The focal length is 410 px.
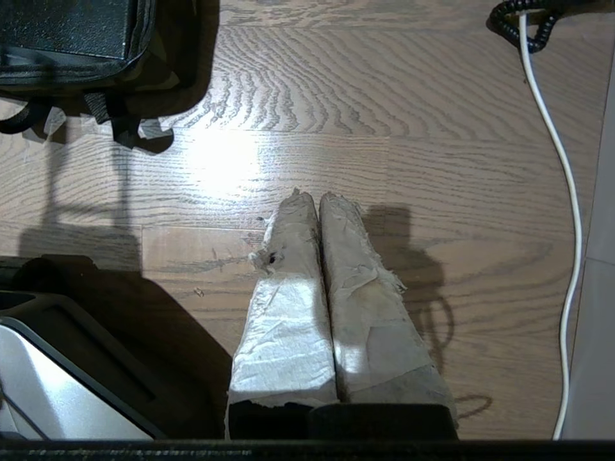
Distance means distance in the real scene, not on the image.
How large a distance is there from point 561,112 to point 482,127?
10.3 centimetres

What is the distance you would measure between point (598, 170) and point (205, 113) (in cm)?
51.8

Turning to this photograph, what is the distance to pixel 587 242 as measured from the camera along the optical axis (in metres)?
0.58

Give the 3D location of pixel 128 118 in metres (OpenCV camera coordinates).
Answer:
(-0.232, -0.145, 0.520)

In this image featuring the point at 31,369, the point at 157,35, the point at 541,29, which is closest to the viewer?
the point at 31,369

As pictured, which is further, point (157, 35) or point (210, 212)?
point (210, 212)

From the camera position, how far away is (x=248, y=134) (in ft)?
1.77

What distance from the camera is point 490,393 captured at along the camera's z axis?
60.0 cm

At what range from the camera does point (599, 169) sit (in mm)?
560

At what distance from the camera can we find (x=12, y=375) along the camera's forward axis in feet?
1.01

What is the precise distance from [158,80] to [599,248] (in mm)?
584

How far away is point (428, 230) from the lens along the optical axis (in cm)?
56.3

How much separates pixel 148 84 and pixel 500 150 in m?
0.44

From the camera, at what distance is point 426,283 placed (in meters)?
0.57

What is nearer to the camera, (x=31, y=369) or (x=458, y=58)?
(x=31, y=369)

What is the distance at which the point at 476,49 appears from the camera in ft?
1.77

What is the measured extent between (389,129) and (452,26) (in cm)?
14.8

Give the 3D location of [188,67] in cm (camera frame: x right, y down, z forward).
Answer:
(-14.6, -19.8, 49.5)

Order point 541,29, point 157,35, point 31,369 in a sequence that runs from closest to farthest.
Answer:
point 31,369
point 157,35
point 541,29

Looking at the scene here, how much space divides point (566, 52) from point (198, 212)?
51.4 cm

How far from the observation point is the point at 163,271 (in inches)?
21.80

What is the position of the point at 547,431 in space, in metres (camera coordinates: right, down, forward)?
(0.345, 0.291, 0.615)

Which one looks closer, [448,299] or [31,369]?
[31,369]
